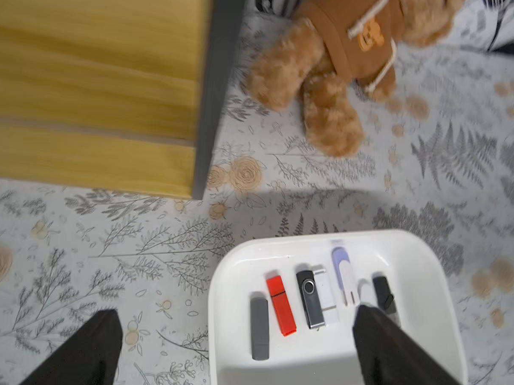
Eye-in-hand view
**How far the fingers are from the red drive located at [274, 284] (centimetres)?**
24.6 cm

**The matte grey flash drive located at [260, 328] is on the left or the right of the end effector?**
right

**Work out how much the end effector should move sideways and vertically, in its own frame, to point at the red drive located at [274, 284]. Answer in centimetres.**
5.1 cm right and 17.8 cm down

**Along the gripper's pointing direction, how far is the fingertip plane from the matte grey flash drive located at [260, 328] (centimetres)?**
13.1 cm

